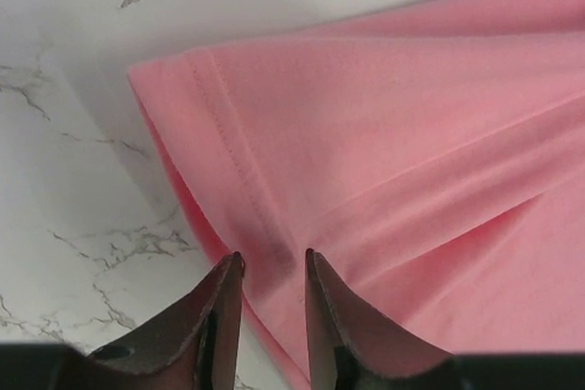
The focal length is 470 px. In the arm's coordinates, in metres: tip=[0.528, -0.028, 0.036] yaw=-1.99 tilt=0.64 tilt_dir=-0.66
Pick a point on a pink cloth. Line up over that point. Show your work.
Pink cloth: pixel (452, 145)
Where the gripper would land: (263, 247)
Gap right in the image ≈ 0.067 m
Gap up in the image ≈ 0.034 m
Image right, in the arm's axes = (cos(yaw), sin(yaw)) = (cos(-1.99), sin(-1.99)) = (-0.407, -0.913)
Image up, in the arm's axes = (-sin(yaw), cos(yaw)) = (0.913, -0.407)
Move = gap right · image right + gap up · image up = 0.067 · (-0.407, -0.913) + 0.034 · (0.913, -0.407) = (0.004, -0.075) m
Goal = tip + move = (0.528, -0.028) + (0.004, -0.075) = (0.532, -0.103) m
Distance to move = √(0.004² + (-0.075)²) = 0.075 m
Lined up before moving (within 0.02 m)? 0.075 ≥ 0.02, so no
